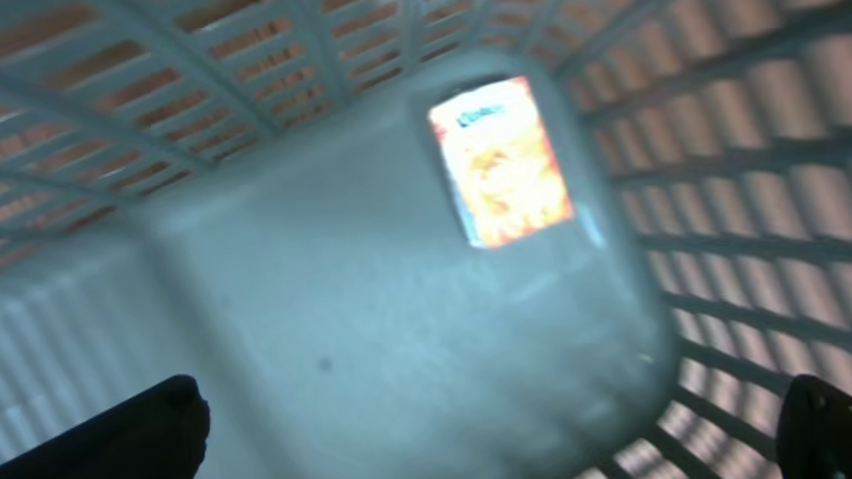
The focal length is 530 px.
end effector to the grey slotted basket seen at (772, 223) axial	10.0 cm
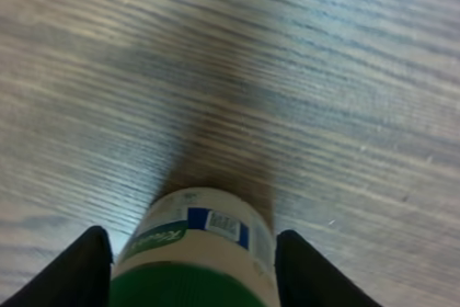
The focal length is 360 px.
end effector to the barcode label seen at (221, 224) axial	2.9 cm
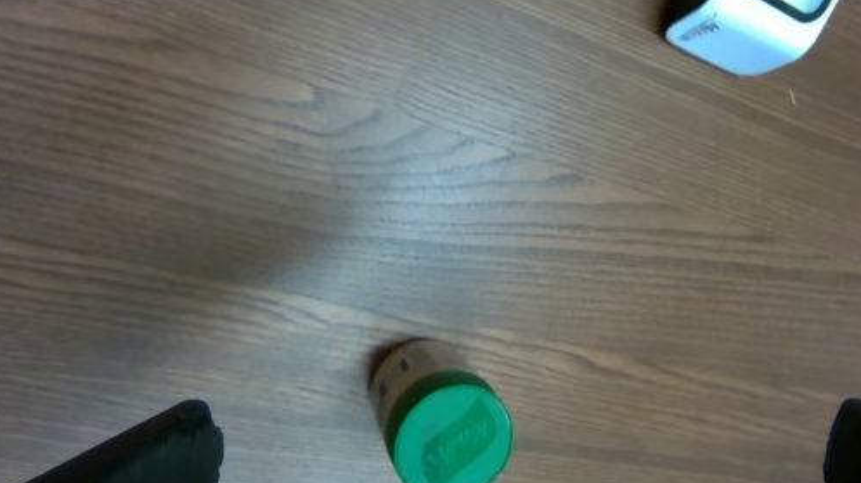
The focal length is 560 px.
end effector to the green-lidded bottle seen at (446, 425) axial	14.5 cm
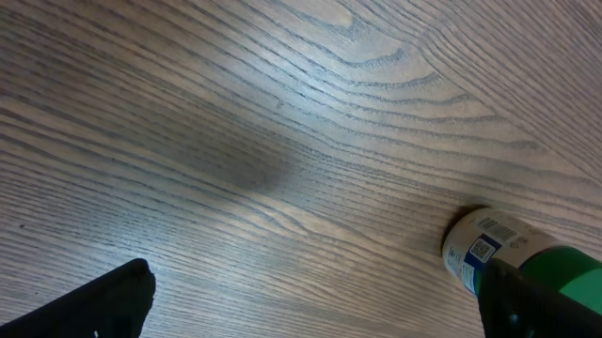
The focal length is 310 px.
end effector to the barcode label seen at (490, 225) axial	10.9 cm
